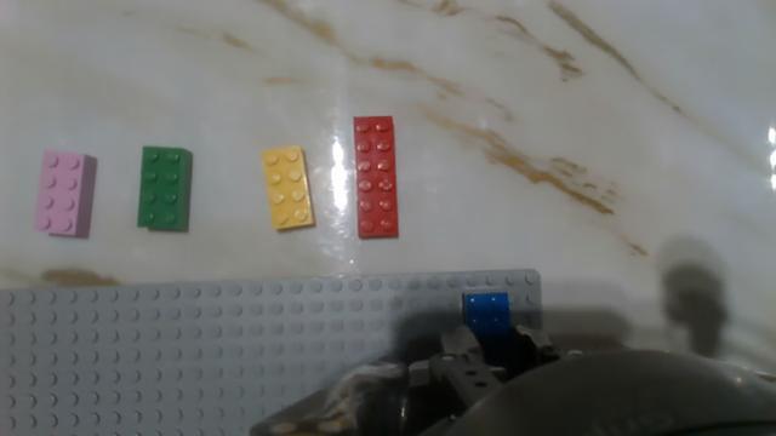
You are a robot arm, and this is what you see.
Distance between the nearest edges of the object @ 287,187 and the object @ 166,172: 28 millimetres
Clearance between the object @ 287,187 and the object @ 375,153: 17 millimetres
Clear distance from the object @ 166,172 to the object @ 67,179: 20 millimetres
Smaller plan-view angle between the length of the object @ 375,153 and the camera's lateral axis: 88°
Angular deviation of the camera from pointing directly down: 4°
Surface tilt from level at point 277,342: 1°
